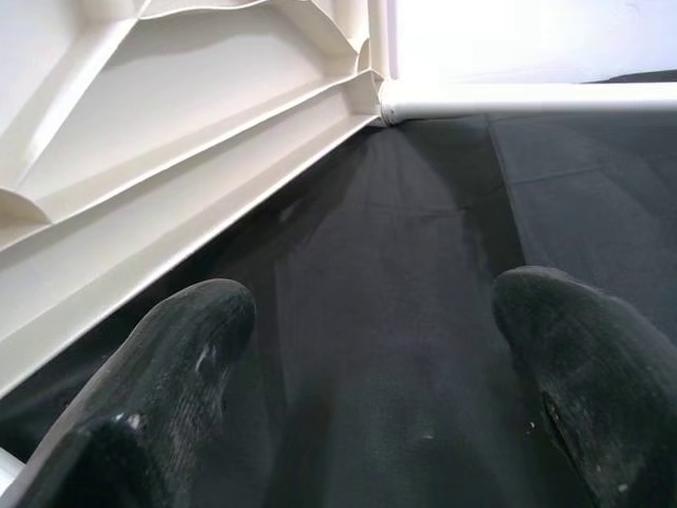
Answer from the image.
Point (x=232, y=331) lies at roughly 8.3 cm from the camera.
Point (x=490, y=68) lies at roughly 51.4 cm from the camera.
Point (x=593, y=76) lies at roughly 50.9 cm from the camera.
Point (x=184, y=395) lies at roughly 6.7 cm from the camera.
